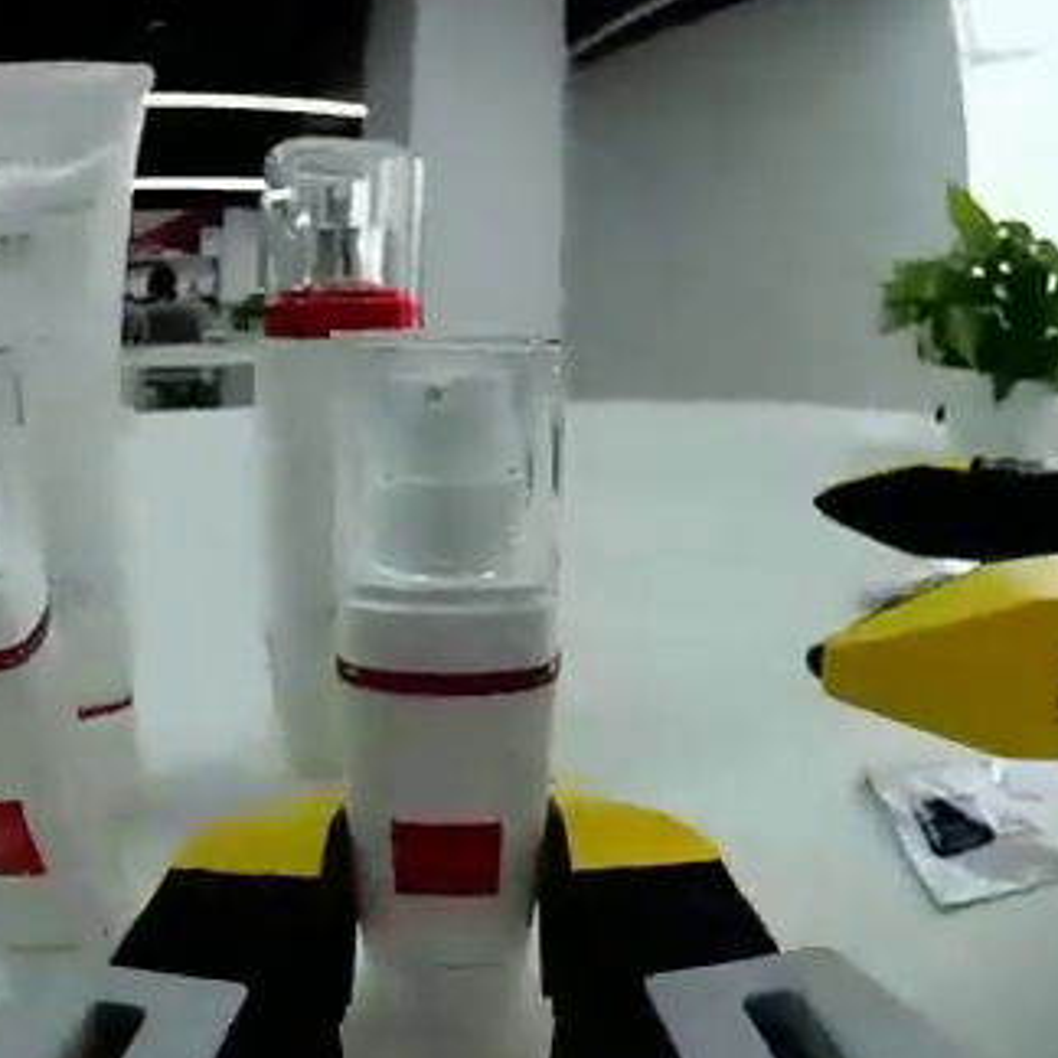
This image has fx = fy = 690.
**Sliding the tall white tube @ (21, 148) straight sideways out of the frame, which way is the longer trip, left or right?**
Right

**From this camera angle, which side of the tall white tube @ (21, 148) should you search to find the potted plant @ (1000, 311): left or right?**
Right

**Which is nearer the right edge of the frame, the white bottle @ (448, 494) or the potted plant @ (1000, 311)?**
The potted plant

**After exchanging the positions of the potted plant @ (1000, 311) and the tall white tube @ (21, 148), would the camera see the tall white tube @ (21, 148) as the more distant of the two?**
Yes

